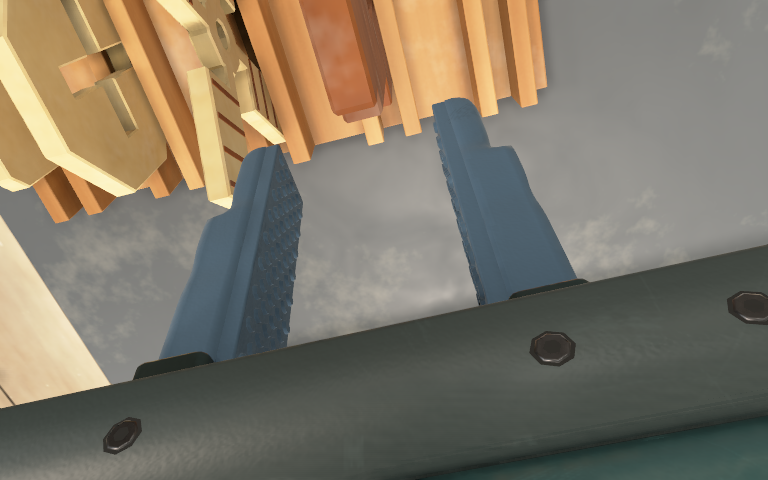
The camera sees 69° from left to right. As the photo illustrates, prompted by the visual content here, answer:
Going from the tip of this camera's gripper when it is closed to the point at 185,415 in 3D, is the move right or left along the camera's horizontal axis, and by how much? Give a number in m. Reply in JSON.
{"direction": "left", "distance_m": 0.018}

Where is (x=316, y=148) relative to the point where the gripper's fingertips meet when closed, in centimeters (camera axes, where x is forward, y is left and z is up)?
(22.4, 4.0, 3.9)

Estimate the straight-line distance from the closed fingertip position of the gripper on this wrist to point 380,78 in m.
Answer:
0.055

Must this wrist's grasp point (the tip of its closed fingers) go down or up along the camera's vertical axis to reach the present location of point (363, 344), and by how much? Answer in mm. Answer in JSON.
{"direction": "down", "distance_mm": 36}

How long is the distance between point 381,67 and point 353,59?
0.090 meters

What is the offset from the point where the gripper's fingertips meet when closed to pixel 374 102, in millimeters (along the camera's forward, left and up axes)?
(-6, -3, 13)

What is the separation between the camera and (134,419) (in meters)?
0.067

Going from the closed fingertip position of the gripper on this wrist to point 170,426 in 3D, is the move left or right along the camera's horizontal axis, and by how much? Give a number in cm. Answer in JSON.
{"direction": "left", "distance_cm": 1.9}

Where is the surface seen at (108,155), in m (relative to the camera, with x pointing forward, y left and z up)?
(0.270, 0.134, 0.041)

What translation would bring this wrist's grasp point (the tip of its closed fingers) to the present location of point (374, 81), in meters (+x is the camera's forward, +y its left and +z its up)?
(0.004, -0.003, 0.021)

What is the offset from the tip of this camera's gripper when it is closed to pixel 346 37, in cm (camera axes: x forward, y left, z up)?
(-1.5, 0.4, 2.7)

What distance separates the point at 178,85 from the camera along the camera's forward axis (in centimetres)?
34.4

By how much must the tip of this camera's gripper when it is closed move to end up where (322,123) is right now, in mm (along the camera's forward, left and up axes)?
(207, 34, 52)

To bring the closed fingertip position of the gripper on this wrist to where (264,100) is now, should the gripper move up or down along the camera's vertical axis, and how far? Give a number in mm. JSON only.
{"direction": "up", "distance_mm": 55}

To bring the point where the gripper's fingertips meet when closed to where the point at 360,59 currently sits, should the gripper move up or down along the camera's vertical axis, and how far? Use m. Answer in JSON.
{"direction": "up", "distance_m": 0.022}

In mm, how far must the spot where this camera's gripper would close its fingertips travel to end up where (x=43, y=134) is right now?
165

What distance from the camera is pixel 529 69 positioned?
317 millimetres

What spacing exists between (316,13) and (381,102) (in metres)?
0.038

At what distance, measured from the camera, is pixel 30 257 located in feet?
1.352

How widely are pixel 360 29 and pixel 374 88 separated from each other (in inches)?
0.61
